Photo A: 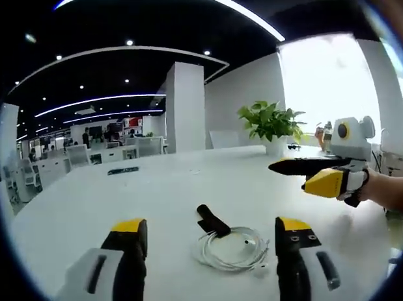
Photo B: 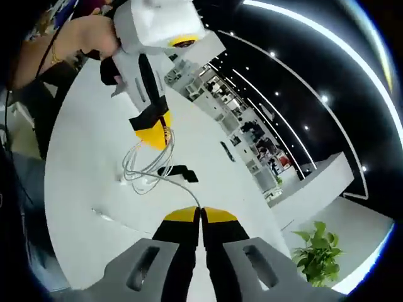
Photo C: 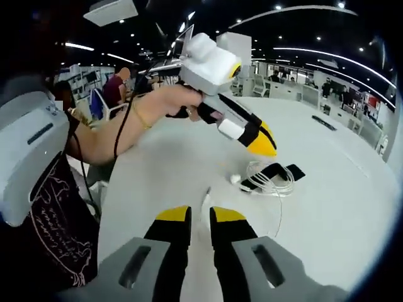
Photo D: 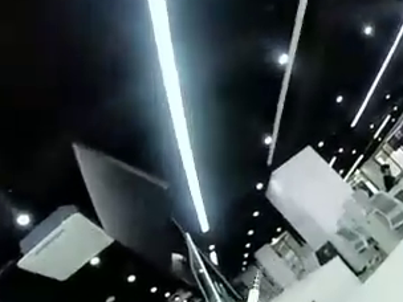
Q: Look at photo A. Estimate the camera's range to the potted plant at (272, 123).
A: ~70 cm
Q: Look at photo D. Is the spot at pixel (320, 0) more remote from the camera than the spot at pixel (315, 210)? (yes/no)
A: no
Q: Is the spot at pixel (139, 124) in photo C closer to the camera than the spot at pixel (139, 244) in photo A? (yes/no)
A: no
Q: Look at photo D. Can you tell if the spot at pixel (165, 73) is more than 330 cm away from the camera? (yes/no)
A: no
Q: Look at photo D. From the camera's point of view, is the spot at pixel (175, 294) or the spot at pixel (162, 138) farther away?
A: the spot at pixel (175, 294)
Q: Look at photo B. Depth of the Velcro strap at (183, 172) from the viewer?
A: ~28 cm
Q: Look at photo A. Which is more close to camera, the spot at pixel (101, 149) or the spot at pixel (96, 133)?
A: the spot at pixel (101, 149)
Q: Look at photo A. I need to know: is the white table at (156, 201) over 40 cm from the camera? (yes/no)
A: no
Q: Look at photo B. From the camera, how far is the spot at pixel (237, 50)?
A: ~351 cm
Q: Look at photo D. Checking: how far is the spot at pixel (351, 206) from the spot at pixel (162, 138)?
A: ~284 cm
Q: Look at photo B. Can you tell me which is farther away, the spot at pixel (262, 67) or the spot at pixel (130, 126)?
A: the spot at pixel (262, 67)
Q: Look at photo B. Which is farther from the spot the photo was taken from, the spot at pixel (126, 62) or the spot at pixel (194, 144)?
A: the spot at pixel (194, 144)
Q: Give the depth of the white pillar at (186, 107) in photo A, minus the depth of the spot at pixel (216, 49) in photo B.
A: -94 cm
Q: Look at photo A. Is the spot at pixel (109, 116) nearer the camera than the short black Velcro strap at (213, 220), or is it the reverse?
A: the short black Velcro strap at (213, 220)
